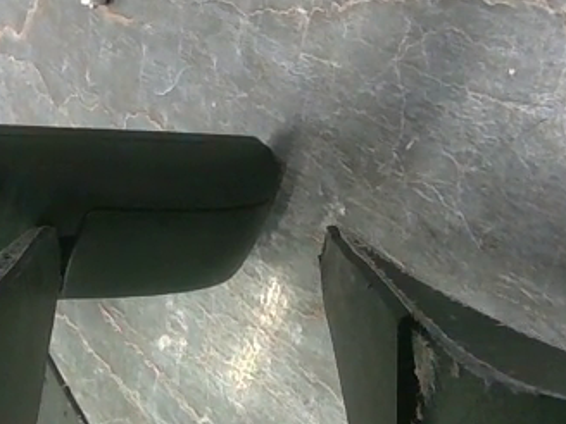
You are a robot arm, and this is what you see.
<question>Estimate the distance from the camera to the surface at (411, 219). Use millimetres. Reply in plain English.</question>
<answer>Around 163 millimeters.</answer>
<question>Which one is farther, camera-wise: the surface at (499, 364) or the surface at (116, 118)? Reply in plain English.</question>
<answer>Looks like the surface at (116, 118).</answer>
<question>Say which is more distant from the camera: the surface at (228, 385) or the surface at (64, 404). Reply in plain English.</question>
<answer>The surface at (64, 404), by depth.</answer>
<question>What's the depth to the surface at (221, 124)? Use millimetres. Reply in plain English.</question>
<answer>It's roughly 207 millimeters from the lens.</answer>
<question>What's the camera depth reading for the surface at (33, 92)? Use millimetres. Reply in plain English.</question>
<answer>About 303 millimeters from the camera.</answer>
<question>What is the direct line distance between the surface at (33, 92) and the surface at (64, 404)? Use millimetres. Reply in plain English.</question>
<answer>Around 152 millimeters.</answer>
